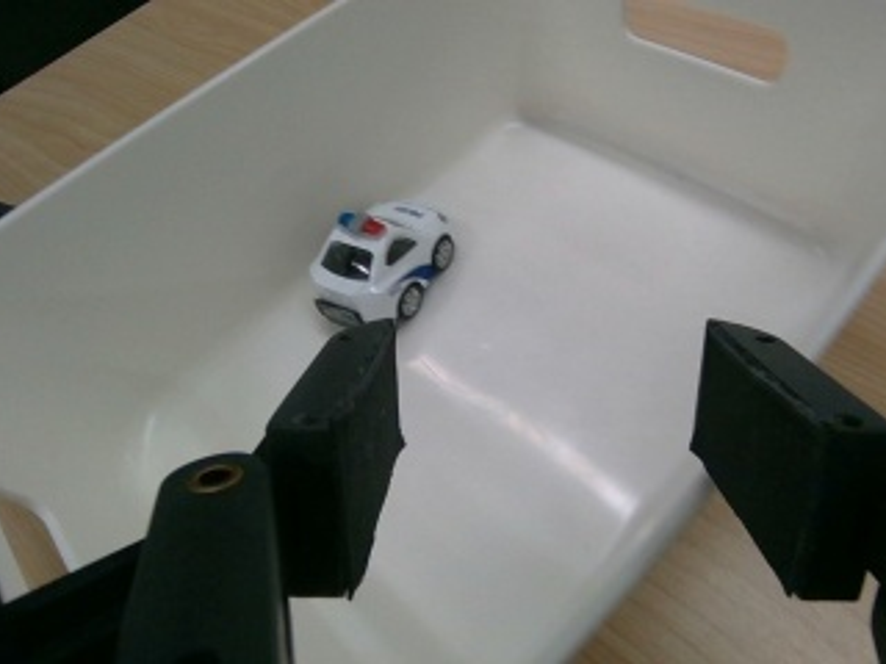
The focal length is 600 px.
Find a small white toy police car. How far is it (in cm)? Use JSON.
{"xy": [383, 261], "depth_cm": 23.0}
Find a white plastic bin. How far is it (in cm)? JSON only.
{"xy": [796, 178], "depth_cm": 23.3}
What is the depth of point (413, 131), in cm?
27.3
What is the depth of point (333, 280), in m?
0.232
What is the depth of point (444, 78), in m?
0.269
